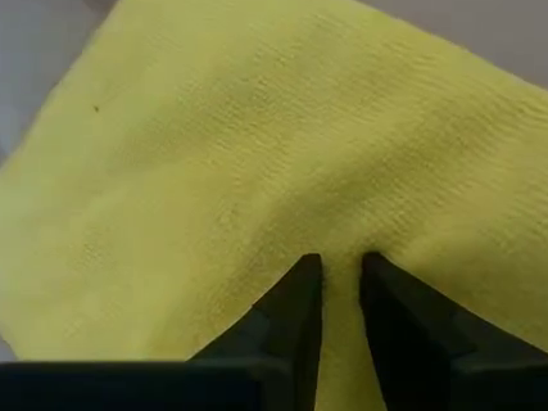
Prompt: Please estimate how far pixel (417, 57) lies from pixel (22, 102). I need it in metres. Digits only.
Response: 0.152

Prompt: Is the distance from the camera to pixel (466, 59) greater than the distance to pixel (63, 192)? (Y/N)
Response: N.

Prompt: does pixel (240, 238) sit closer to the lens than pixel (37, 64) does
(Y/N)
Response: Y.

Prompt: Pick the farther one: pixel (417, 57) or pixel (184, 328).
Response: pixel (184, 328)

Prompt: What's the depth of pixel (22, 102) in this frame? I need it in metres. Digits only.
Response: 0.172

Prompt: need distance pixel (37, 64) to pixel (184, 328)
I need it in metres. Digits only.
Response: 0.124

